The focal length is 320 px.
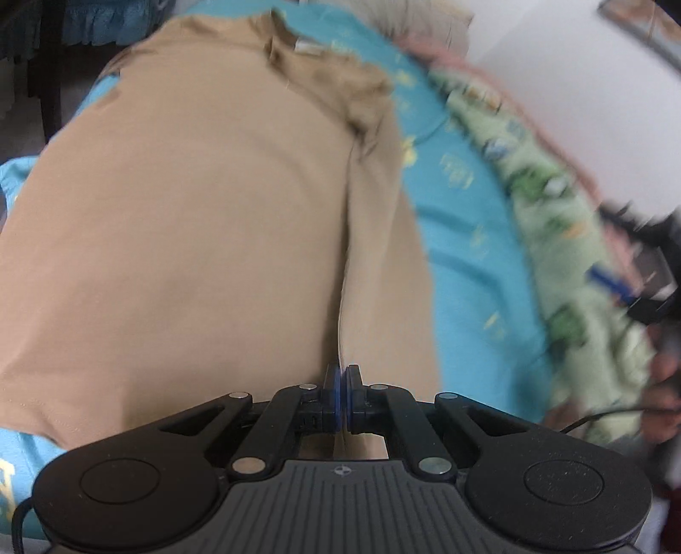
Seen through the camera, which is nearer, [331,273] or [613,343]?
[331,273]

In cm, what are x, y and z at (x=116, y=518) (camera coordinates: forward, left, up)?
(3.5, 4.1, -4.0)

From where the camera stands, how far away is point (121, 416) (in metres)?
0.136

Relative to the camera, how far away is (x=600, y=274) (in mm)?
238

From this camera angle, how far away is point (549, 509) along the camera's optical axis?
40 mm

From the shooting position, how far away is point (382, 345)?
0.717ft

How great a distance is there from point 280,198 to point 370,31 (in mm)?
831

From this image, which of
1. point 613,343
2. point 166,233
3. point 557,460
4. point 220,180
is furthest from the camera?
point 613,343

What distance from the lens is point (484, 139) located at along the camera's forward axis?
2.016ft

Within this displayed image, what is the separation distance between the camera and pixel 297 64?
1.197 feet

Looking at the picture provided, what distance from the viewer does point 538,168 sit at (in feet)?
1.789

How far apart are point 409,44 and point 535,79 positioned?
511 millimetres

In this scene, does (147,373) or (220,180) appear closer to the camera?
(147,373)

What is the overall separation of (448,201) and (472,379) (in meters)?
0.278

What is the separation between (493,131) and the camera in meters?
0.613

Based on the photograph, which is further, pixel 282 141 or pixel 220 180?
pixel 282 141

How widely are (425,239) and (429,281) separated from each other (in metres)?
0.074

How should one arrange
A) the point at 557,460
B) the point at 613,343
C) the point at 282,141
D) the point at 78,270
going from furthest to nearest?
the point at 613,343 → the point at 282,141 → the point at 78,270 → the point at 557,460

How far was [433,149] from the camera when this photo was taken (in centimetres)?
52.3

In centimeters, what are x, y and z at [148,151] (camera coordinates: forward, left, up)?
(20.6, 16.1, 12.1)

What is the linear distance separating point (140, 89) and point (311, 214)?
0.786ft

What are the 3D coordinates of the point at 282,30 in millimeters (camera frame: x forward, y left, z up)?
(383, 101, 445)

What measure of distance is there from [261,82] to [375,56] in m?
0.487
